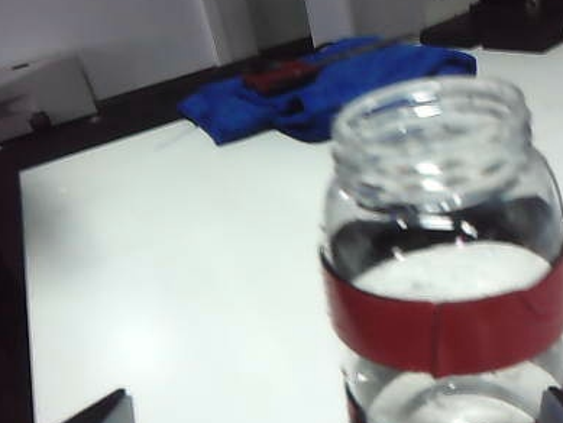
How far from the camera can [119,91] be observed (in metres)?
3.715

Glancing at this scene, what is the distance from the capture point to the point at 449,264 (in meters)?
0.139

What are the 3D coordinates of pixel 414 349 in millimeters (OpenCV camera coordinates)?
(30, 31, 146)

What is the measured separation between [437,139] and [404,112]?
0.014 m

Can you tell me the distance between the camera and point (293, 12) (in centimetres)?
379.8

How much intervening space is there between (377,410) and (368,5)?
201.2cm

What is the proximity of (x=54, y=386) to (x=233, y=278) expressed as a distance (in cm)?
10.1

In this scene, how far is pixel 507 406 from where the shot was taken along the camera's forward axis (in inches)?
6.07

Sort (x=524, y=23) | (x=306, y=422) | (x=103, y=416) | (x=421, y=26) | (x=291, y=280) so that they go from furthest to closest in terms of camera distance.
(x=421, y=26) → (x=524, y=23) → (x=291, y=280) → (x=306, y=422) → (x=103, y=416)

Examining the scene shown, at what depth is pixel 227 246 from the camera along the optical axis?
389 millimetres

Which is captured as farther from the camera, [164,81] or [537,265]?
[164,81]

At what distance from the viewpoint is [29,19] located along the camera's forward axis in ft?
11.496

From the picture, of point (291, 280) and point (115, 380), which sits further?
point (291, 280)

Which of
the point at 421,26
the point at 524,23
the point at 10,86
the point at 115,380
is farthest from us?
the point at 10,86

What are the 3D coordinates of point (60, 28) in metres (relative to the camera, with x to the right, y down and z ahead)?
(-1.148, -0.951, 3.557)

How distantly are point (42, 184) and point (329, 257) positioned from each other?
17.91 inches

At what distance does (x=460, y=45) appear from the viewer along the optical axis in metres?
0.662

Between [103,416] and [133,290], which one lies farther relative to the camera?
[133,290]

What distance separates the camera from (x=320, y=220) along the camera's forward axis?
389 millimetres

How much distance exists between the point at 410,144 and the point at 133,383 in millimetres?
199

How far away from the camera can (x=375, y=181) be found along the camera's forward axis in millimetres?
147

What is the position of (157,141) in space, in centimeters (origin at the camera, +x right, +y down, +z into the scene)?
(-11.0, -6.2, 59.7)

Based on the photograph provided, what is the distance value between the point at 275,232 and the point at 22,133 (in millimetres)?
3645
